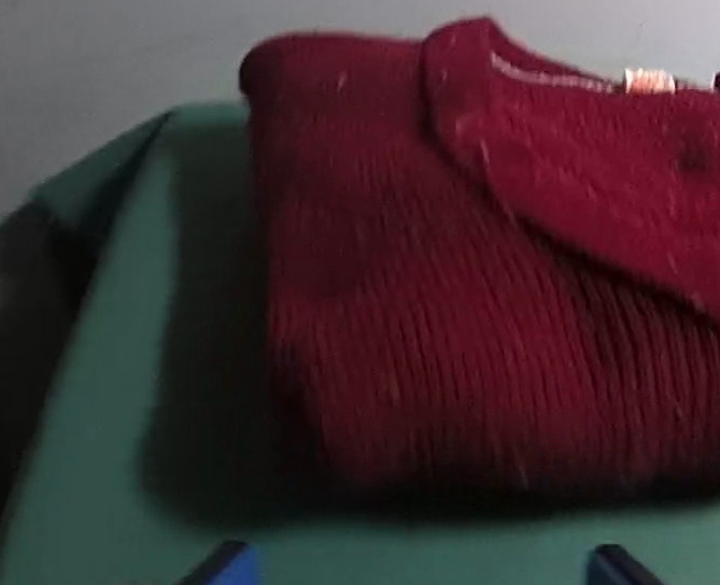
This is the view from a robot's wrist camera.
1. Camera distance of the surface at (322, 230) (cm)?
23.4 cm.
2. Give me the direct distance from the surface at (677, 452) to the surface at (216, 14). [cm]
28.5 cm.
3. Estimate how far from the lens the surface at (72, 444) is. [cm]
24.5 cm.
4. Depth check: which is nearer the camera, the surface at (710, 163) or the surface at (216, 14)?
The surface at (710, 163).
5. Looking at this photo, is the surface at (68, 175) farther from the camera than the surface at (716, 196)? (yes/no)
Yes.
